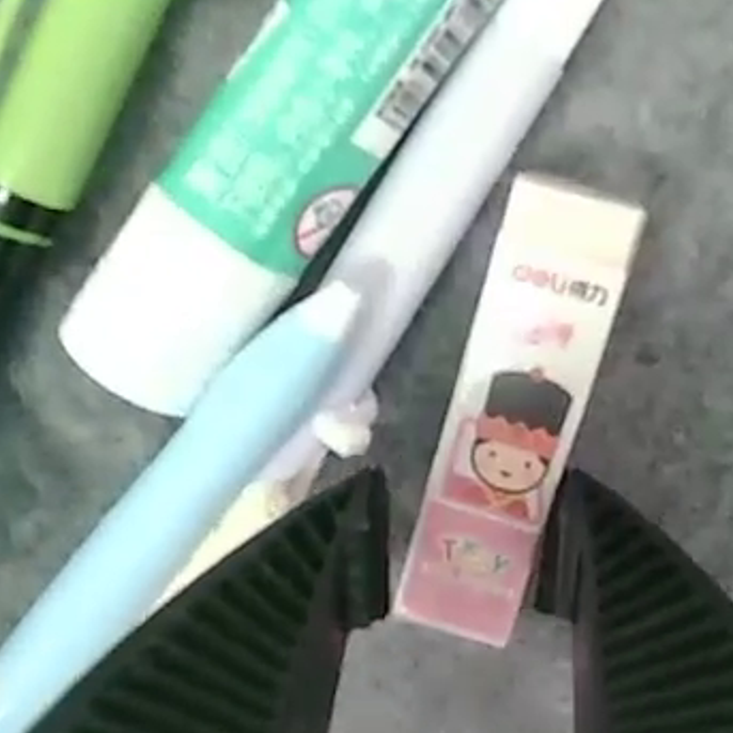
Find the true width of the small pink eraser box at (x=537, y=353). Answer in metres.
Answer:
0.017
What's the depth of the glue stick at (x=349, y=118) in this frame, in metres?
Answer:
0.109
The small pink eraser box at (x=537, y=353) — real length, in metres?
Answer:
0.063
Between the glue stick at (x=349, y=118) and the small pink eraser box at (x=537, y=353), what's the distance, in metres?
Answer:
0.037
